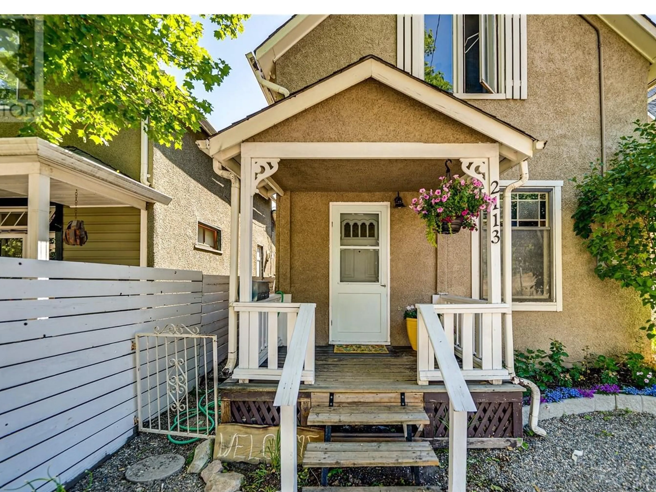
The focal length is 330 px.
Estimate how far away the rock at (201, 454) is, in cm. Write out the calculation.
Opposite edges: (209, 438), (195, 473)
Physical size ≈ 33.0 cm
Apparent size = √((209 − 195)² + (473 − 438)²) = 38 px
Distance = focal length × physical size / apparent size = 330 × 33.0 / 38 = 286.6 cm
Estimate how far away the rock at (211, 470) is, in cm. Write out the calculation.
Opposite edges: (201, 478), (221, 462)
Physical size ≈ 21.1 cm
Apparent size = √((221 − 201)² + (478 − 462)²) = 26 px
Distance = focal length × physical size / apparent size = 330 × 21.1 / 26 = 267.8 cm
